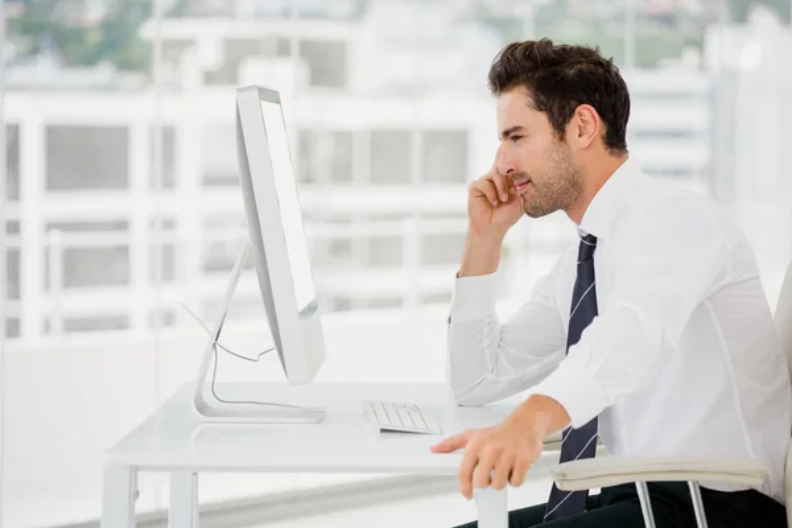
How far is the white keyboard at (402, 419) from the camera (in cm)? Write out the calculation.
Endpoints: (366, 415), (436, 419)
Physical size ~ 9.5 cm
Size in pixels = sqrt((436 - 366)**2 + (419 - 415)**2) = 70 px
Focal length ~ 2640 px
Depth = focal length * physical size / size in pixels = 2640 * 9.5 / 70 = 358.3 cm
